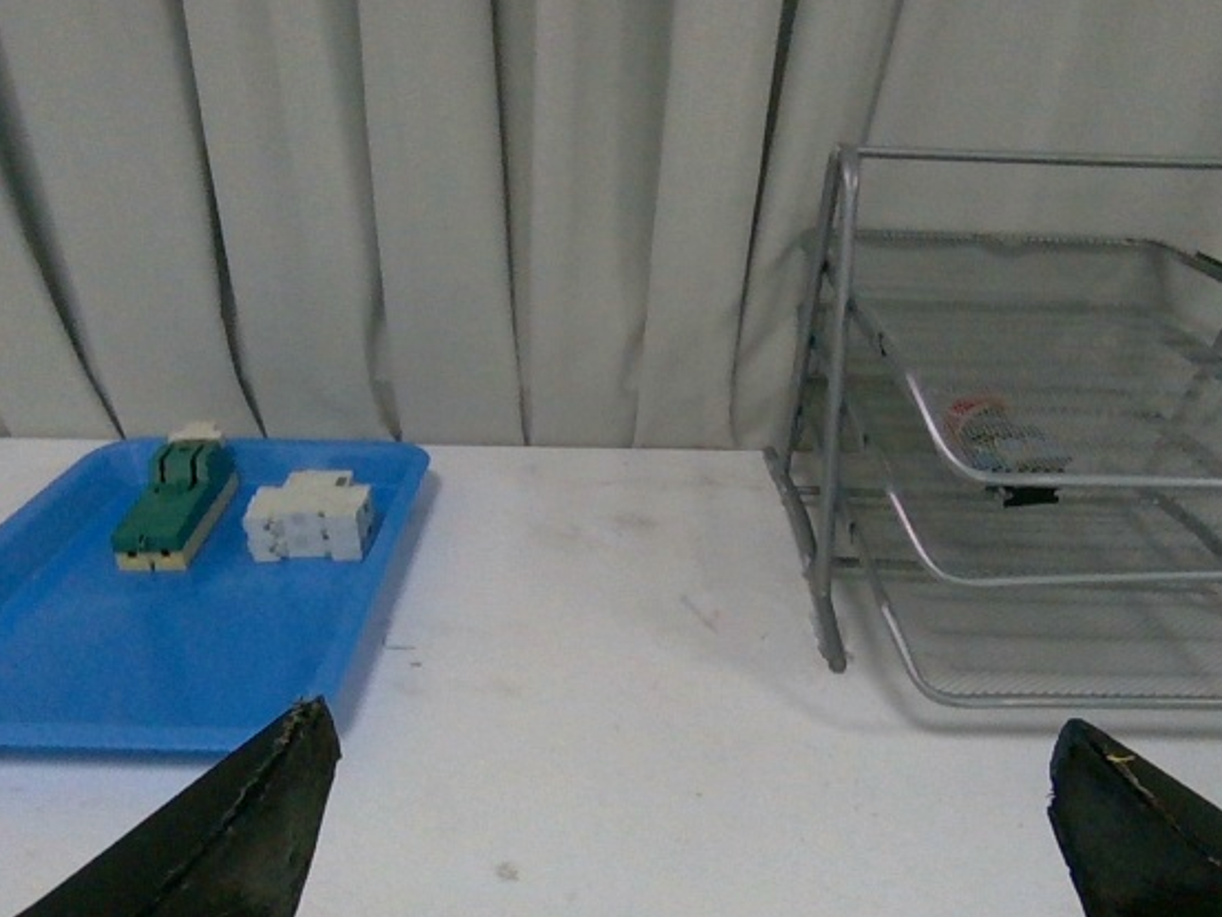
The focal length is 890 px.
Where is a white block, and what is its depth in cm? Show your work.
Location: (308, 520)
Edge pixels: (243, 516), (372, 513)
Size in the image = √((372 - 243)² + (516 - 513)²) = 129 px
Actual size ≈ 8.3 cm
Distance = focal length · actual size / size in the image = 890 · 8.3 / 129 = 57.3 cm
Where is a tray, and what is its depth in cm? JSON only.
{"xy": [93, 648], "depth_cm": 52.2}
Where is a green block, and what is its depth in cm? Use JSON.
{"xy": [171, 515], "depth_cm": 58.5}
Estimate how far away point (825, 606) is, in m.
0.54
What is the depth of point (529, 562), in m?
0.61
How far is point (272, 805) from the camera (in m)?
0.08
